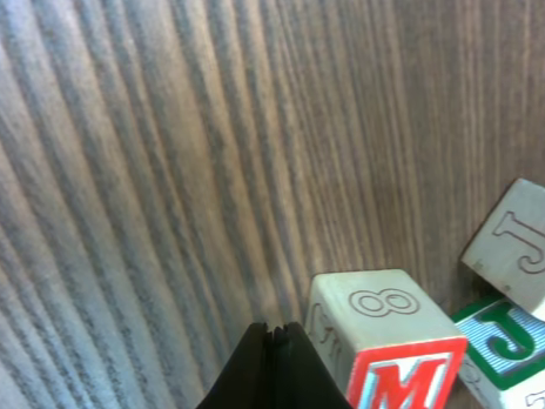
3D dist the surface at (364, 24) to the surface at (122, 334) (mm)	98
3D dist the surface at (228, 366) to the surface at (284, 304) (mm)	42
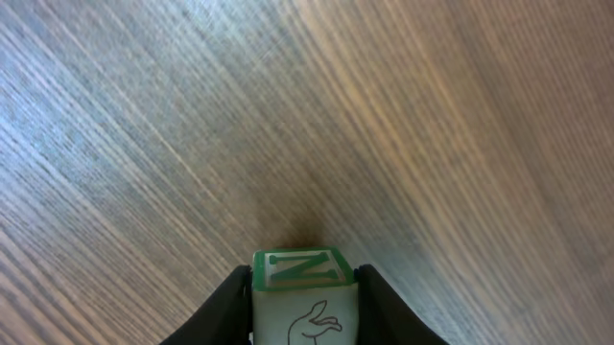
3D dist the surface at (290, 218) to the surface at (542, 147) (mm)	101
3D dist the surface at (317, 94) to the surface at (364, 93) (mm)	17
